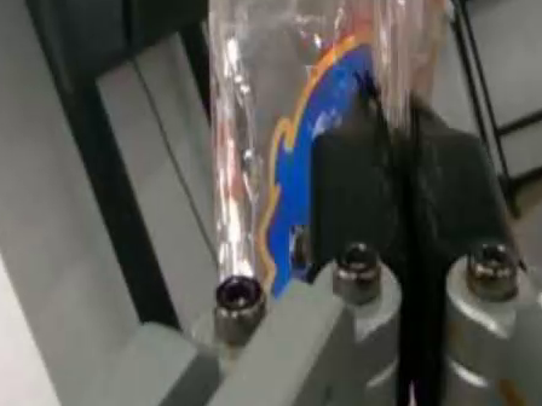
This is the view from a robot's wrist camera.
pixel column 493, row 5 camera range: 283.0 centimetres
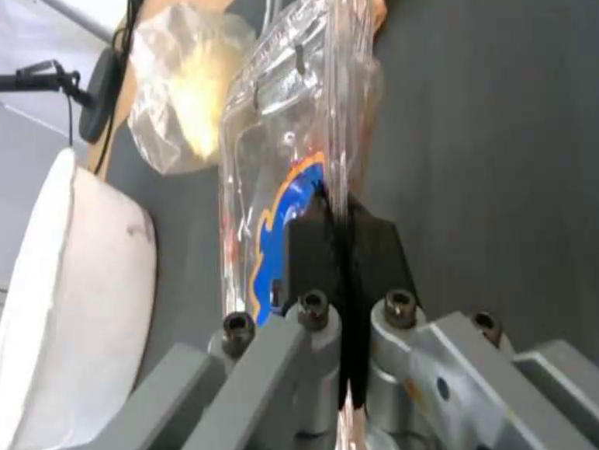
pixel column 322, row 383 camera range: 8.9 centimetres
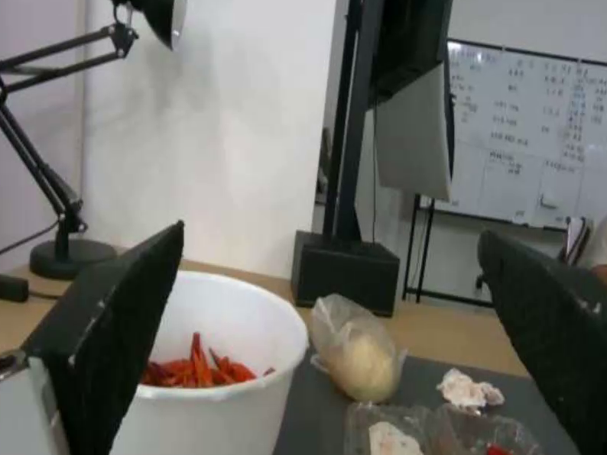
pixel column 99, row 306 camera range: 8.1 centimetres
